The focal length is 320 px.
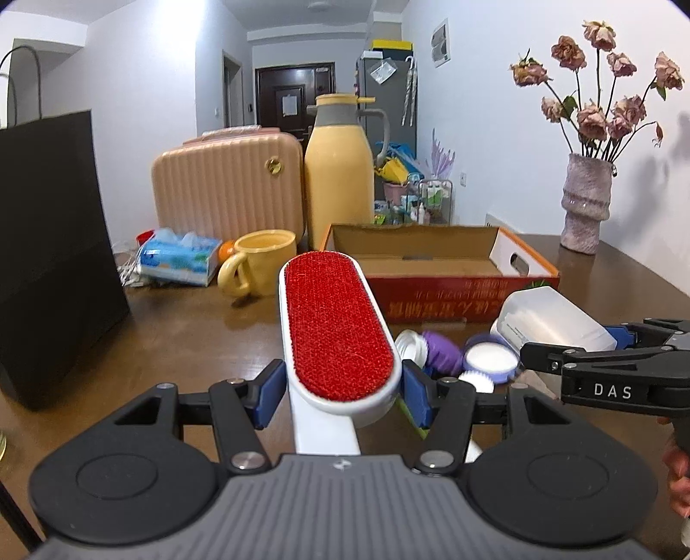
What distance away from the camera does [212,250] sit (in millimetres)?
524

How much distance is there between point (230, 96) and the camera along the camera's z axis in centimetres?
334.6

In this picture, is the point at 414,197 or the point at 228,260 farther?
the point at 414,197

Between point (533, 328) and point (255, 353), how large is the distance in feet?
0.95

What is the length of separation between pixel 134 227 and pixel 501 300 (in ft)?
10.63

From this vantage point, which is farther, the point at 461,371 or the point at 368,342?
the point at 461,371

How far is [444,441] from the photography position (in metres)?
0.07

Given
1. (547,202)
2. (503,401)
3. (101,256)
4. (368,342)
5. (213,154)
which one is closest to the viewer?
(503,401)

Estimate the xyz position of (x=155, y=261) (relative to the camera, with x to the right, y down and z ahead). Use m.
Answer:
(-0.320, -0.044, 0.483)

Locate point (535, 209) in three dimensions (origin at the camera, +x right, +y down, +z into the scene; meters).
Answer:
(0.808, -0.330, 1.161)

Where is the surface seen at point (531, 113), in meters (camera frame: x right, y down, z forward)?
(0.795, -0.739, 1.050)

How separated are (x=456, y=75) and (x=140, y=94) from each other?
2629 millimetres

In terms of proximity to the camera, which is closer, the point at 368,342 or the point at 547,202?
the point at 368,342

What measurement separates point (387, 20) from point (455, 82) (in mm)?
1975

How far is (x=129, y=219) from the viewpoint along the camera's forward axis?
259.6cm

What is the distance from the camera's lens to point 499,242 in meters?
0.55

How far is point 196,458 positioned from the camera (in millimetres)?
56

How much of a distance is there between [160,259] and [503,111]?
157.7 centimetres

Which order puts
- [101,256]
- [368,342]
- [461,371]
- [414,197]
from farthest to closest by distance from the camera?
[414,197] > [101,256] > [461,371] > [368,342]

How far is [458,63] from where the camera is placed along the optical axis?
64.14 inches

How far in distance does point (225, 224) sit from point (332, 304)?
1.614ft

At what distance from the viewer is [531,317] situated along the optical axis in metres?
0.20

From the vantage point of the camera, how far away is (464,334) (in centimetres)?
37.7
